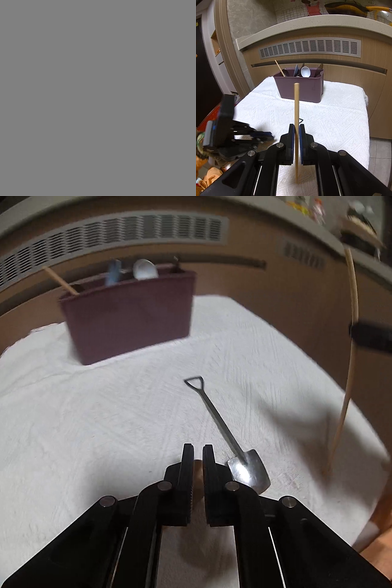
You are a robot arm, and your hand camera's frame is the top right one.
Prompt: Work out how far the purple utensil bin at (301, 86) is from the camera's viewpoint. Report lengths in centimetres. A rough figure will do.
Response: ~32 cm

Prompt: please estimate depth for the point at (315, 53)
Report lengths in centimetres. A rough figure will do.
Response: ~40 cm

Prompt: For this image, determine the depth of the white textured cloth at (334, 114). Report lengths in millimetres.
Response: ~278 mm

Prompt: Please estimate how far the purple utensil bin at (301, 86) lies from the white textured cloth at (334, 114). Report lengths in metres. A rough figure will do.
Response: ~0.15 m

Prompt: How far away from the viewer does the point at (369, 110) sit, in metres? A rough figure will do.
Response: ~0.40 m

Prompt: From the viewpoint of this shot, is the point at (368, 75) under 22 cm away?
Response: no

